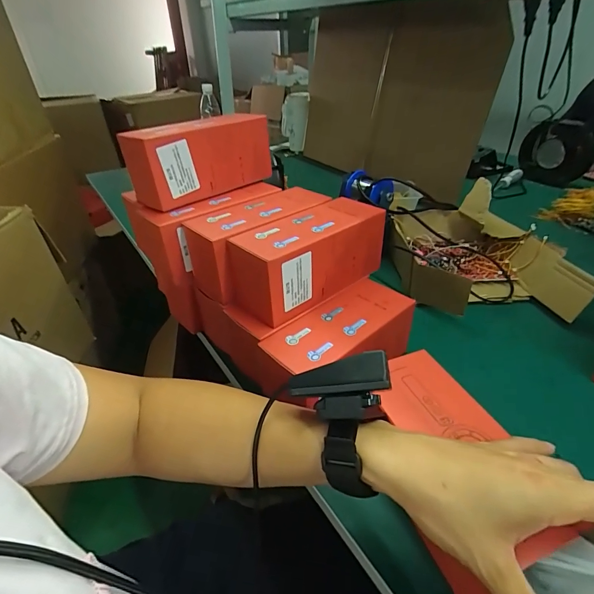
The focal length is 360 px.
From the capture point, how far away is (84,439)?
0.884ft

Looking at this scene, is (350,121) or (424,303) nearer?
(424,303)

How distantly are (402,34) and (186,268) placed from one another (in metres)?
0.659

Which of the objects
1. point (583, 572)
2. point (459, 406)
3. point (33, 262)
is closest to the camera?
point (583, 572)

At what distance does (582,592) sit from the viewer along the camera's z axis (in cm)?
20.0

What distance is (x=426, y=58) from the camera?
2.505ft

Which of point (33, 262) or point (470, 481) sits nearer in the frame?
point (470, 481)

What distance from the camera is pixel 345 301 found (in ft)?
1.423

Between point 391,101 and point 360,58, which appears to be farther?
point 391,101

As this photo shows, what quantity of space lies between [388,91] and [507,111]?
36.6 centimetres

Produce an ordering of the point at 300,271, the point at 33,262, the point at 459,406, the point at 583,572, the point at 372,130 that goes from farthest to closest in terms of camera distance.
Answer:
the point at 372,130
the point at 33,262
the point at 300,271
the point at 459,406
the point at 583,572

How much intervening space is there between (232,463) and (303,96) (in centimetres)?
124.4

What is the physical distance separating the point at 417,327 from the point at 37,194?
1480 mm

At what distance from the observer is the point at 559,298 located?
499 mm

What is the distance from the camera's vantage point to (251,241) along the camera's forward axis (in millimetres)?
390

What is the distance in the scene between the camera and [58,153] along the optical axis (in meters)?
1.416

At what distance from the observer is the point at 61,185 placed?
1418 mm

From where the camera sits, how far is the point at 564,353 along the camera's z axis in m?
0.477

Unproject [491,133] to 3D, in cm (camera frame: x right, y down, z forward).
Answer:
(64.3, -54.0, 118.5)

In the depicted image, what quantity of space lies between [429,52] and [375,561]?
2.821 ft

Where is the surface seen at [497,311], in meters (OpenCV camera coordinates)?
(0.303, 0.022, 0.541)

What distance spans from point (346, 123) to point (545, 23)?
29.39 inches

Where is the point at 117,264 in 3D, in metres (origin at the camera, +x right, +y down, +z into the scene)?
(-0.720, -0.131, 1.439)
